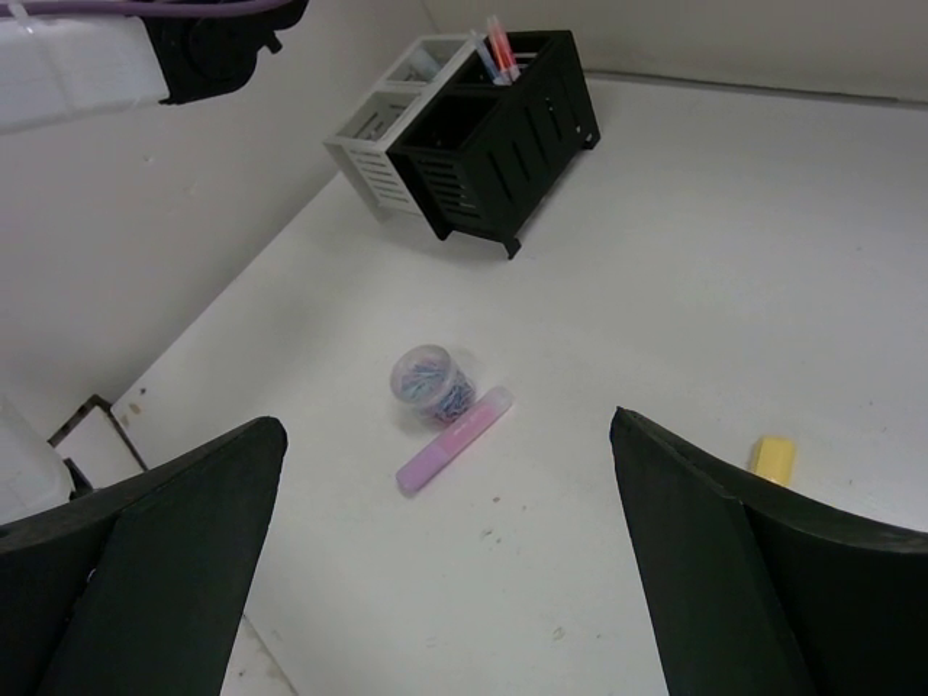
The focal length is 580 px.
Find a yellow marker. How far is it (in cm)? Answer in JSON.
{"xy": [775, 453], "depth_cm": 37.4}
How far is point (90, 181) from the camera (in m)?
0.67
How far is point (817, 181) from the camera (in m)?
0.49
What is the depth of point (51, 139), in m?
0.63
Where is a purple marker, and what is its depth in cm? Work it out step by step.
Position in the image: (495, 405)
Endpoints: (400, 487), (507, 392)
Span in the image = √((507 - 400)² + (487 - 392)²) = 143 px
Actual span ≈ 12.1 cm
Depth = focal length × actual span / span in the image = 580 × 12.1 / 143 = 49.1 cm
